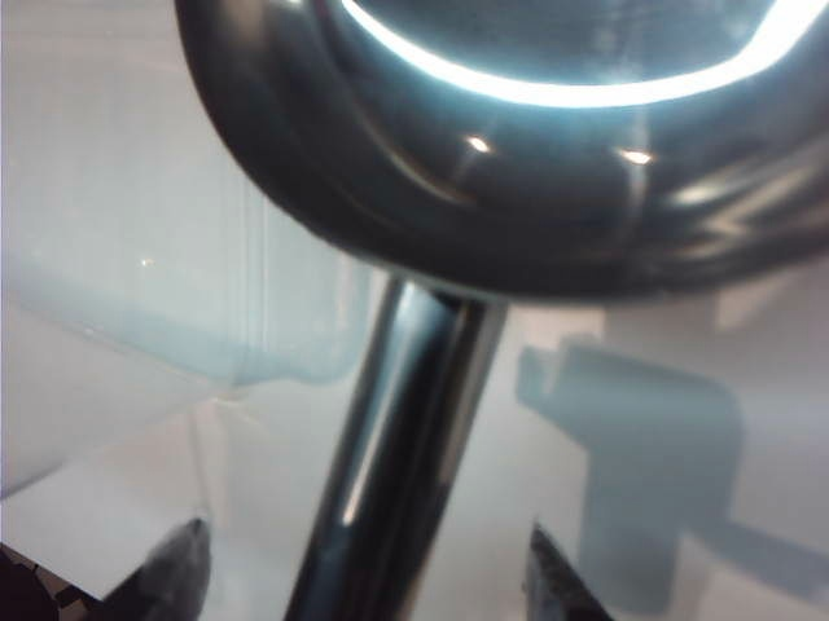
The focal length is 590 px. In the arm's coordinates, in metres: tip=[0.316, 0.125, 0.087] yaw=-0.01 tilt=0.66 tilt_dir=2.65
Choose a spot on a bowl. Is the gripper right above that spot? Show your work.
Bowl: at (518, 155)
Where the gripper would land: (517, 420)
Offset right in the picture ≈ -0.002 m
Offset up in the picture ≈ 0.060 m
Picture right, in the arm's axes = (cos(yaw), sin(yaw)) = (cos(-0.01), sin(-0.01)) = (1.000, -0.010)
Picture up, in the arm's axes = (-sin(yaw), cos(yaw)) = (0.010, 1.000)
Move = offset right * picture right + offset up * picture up = -0.002 * (1.000, -0.010) + 0.060 * (0.010, 1.000) = (-0.001, 0.060) m
Goal = tip + move = (0.316, 0.125) + (-0.001, 0.060) = (0.315, 0.185) m
Distance to move = sqrt((-0.001)^2 + 0.060^2) = 0.060 m
Lined up (within 0.02 m)? 0.060 >= 0.02, so no
